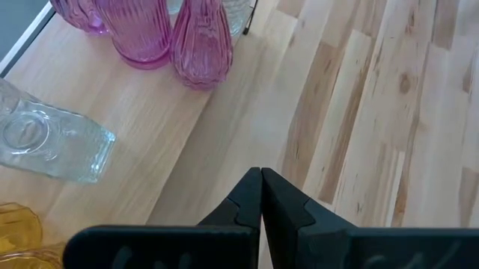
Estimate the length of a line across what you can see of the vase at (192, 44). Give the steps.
True span ≈ 5.7 cm
Edge pixels: (171, 44), (231, 44)
Span in pixels = 231 − 171 = 60 px
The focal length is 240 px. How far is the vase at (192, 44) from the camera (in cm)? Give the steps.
Distance = focal length × true span / span in pixels = 240 × 5.7 / 60 = 22.8 cm
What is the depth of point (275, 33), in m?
0.36
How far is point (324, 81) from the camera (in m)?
0.36
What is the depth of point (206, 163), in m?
0.30
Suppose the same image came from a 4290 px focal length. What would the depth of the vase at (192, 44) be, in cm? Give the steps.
Distance = focal length × true span / span in pixels = 4290 × 5.7 / 60 = 407.6 cm
